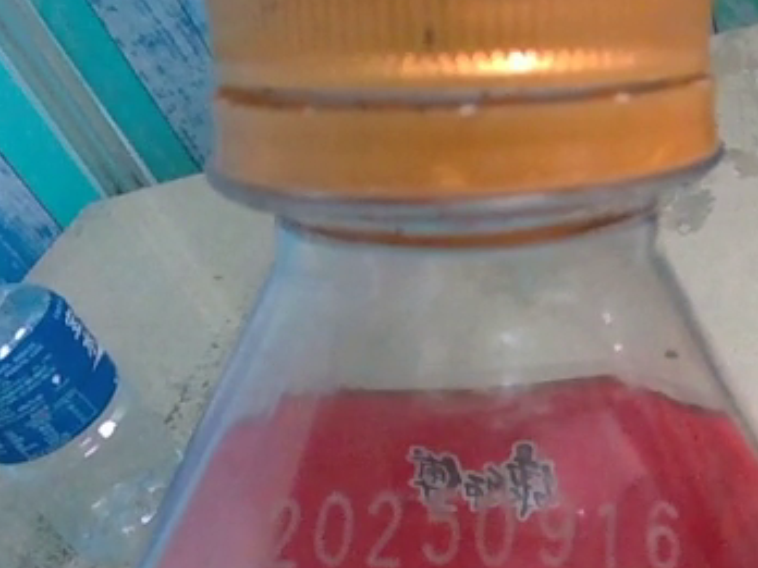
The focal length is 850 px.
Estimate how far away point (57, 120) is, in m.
0.766
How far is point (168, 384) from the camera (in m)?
0.493
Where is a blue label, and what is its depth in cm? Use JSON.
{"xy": [31, 401], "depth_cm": 33.3}
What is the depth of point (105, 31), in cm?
73.0
